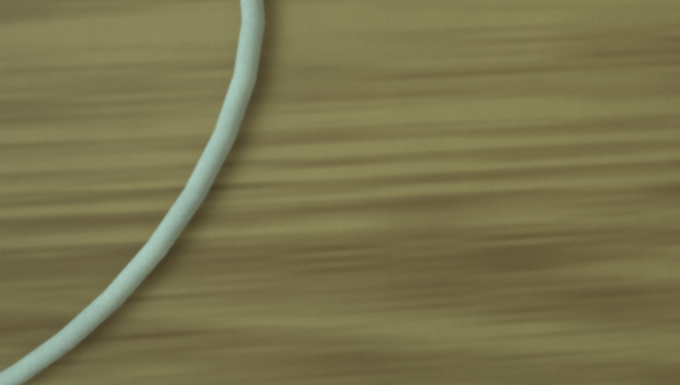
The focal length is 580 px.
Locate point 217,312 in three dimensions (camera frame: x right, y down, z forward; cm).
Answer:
(-2.6, 2.5, 12.7)

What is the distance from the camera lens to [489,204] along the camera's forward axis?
4.67 inches

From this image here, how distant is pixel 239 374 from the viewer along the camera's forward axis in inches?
5.08

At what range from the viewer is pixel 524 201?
0.118 metres

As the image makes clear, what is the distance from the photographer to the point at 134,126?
121 millimetres

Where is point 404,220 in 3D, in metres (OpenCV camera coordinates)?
(0.014, 0.006, 0.121)

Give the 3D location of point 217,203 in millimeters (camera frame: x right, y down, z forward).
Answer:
(-25, 2, 123)

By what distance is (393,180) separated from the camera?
0.391ft

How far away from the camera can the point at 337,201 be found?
0.121m

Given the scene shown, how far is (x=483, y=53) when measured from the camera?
0.373 feet

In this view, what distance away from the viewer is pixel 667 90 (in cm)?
11.2

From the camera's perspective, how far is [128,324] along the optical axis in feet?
0.423
